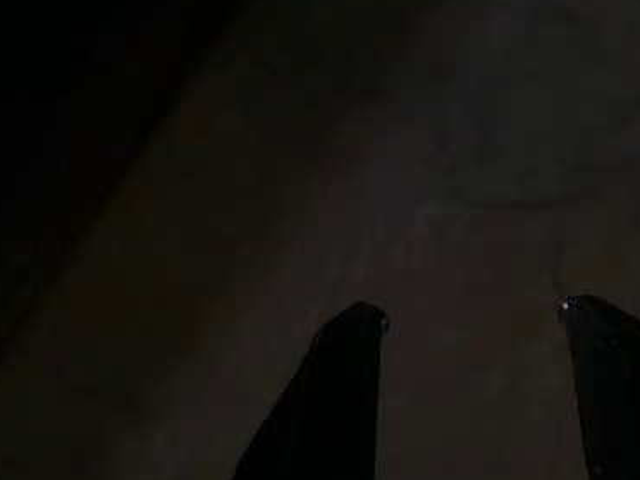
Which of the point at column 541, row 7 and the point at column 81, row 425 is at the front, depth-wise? It looks like the point at column 541, row 7 is nearer.
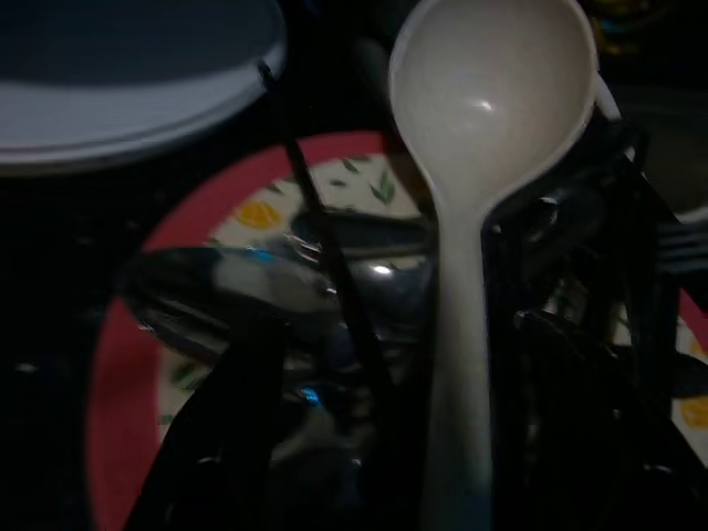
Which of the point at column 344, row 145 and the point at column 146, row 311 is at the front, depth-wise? It looks like the point at column 146, row 311 is nearer.
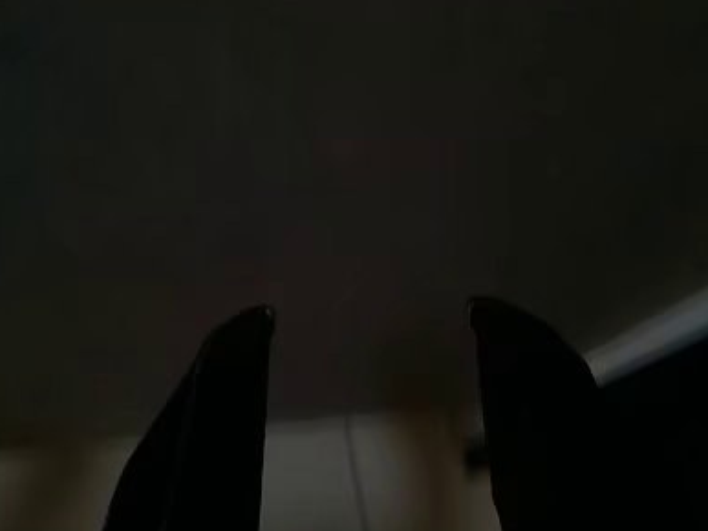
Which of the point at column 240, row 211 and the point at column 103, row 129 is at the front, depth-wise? It looks like the point at column 103, row 129 is nearer.
